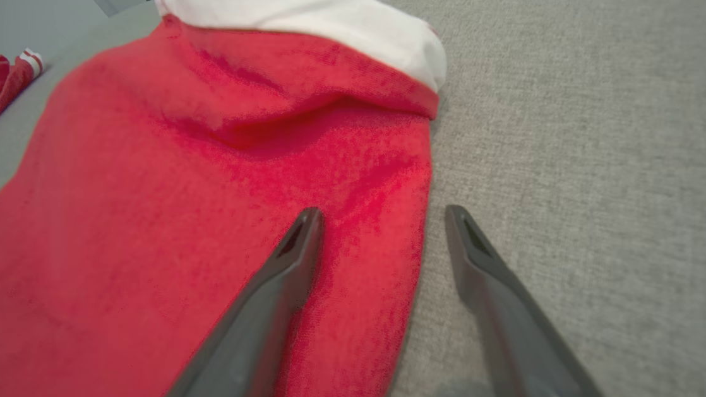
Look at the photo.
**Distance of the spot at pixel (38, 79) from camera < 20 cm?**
nope

